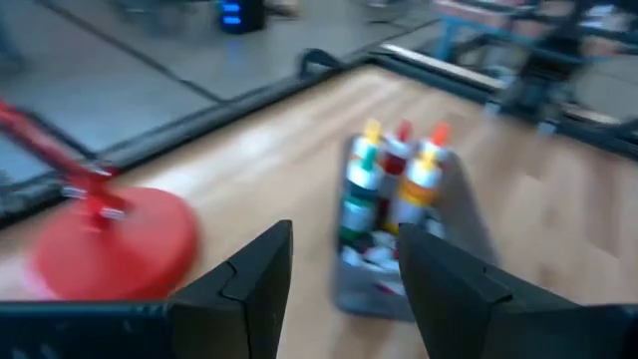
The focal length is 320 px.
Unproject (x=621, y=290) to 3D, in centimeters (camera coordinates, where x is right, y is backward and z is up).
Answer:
(33.7, -35.9, -12.2)

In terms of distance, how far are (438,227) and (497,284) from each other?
334 mm

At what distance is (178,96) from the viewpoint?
226.2cm

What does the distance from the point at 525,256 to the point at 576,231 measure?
4.14 inches

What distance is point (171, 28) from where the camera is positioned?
3262 millimetres

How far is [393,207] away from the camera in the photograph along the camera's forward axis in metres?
0.356

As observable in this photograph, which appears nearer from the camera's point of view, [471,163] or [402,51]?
[471,163]

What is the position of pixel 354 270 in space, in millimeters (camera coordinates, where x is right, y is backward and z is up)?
(33, -321, -88)

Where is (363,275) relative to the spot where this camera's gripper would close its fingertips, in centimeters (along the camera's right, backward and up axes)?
(3.1, -20.6, -7.2)

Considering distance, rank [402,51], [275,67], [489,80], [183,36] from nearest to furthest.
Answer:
[489,80] → [402,51] → [275,67] → [183,36]

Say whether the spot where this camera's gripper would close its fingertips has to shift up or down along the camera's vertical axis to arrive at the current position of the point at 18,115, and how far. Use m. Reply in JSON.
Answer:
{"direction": "up", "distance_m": 0.072}

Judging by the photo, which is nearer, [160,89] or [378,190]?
[378,190]

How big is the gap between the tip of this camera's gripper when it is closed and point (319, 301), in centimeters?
22.4

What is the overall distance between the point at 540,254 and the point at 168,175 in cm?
47.7

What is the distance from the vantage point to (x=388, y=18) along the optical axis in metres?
4.286

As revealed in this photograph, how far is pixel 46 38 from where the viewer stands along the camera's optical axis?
106.05 inches

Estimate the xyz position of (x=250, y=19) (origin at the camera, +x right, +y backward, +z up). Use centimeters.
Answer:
(-75.7, -345.7, 174.9)

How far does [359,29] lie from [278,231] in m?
4.305

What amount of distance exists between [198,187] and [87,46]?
3134 millimetres

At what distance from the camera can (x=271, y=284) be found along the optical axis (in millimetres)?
77

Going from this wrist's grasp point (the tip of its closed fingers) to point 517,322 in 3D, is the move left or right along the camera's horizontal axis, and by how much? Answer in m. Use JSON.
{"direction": "right", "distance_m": 0.022}

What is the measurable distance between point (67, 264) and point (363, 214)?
27.6 centimetres

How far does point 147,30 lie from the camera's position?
3.151 m

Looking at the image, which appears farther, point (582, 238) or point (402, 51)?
point (402, 51)

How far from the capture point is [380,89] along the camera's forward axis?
69.9cm

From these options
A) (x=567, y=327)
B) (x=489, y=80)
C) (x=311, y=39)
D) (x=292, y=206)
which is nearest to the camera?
(x=567, y=327)

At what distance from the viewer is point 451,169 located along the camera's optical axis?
1.237 feet
